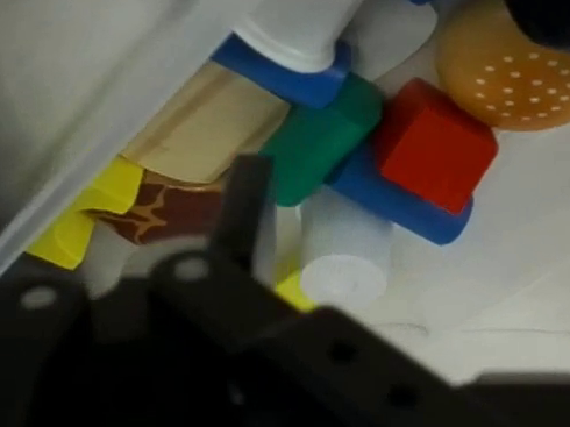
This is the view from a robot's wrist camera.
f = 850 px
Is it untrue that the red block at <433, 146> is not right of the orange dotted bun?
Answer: no
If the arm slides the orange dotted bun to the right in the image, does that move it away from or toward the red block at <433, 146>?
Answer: away from
